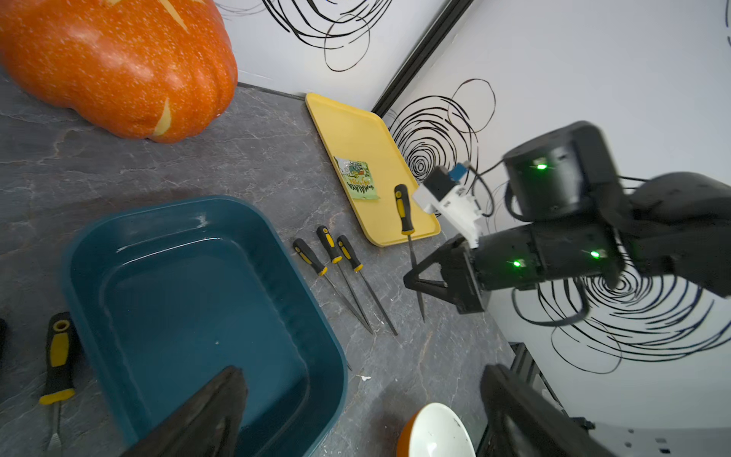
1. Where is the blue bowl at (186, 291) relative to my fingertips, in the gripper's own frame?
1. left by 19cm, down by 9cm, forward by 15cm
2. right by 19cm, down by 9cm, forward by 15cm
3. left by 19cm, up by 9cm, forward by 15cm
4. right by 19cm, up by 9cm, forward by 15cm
1. left by 19cm, down by 9cm, forward by 15cm
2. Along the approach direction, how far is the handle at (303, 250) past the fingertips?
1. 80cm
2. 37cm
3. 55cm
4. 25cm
4. 25cm
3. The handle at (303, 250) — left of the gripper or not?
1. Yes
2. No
1. Yes
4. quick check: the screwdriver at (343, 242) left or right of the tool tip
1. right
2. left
2. left
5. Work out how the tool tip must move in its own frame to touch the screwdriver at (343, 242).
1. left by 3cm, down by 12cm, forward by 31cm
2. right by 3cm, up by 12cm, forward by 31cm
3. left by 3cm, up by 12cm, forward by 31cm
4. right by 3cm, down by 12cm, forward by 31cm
1. left by 3cm, down by 12cm, forward by 31cm
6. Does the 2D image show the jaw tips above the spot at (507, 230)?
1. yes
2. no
2. no
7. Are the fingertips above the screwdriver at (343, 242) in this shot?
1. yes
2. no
2. no
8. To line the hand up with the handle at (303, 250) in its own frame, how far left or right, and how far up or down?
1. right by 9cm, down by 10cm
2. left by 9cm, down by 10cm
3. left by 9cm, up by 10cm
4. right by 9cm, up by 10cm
2. left by 9cm, down by 10cm
